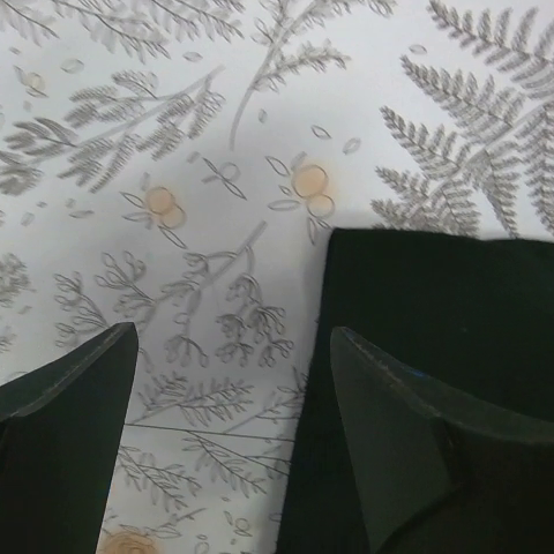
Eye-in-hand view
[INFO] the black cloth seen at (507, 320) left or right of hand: Right
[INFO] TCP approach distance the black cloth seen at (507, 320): 13 millimetres
